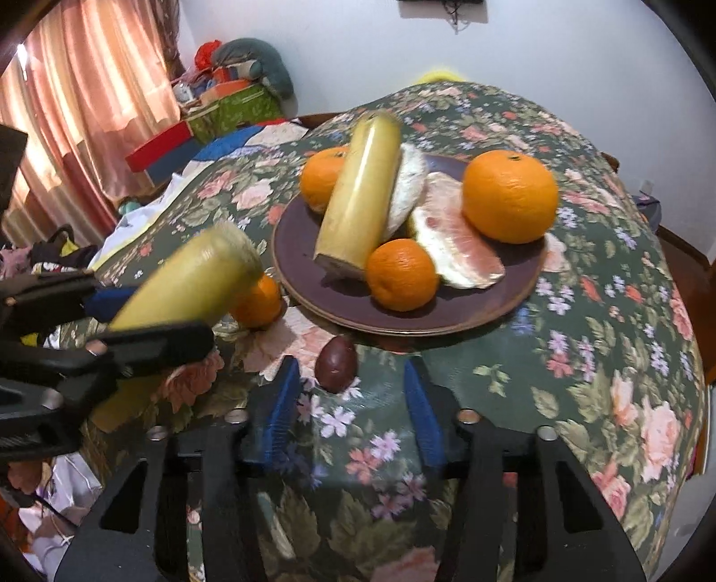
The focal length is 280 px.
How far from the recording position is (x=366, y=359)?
13.7 cm

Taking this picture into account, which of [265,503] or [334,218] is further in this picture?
[334,218]

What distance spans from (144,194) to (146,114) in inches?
31.77

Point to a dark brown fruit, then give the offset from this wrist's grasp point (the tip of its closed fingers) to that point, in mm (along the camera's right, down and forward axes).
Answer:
(335,364), offset (-8, -5, -2)

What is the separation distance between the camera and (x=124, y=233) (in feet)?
1.79

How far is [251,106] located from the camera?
4.033 ft

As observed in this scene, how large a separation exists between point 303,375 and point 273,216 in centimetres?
15.0

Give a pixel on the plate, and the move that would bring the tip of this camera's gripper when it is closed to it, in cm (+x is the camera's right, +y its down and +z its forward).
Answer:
(304,278), offset (-2.9, -4.8, 4.1)

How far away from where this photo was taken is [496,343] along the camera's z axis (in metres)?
0.13

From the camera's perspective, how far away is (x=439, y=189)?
186 millimetres

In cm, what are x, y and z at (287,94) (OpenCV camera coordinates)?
(-37.4, -121.3, 130.3)

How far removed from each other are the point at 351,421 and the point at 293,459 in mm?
32

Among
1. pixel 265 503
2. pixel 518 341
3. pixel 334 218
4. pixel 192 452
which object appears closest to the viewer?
pixel 192 452

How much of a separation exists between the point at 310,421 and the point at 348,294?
7.6cm

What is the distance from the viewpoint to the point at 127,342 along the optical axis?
73mm

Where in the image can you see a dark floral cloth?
[604,358]

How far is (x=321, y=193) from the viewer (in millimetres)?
188

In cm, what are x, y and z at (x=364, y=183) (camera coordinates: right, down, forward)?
(0.8, -6.5, 14.9)

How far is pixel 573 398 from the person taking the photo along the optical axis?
10.1 centimetres

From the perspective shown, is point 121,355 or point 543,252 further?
point 543,252
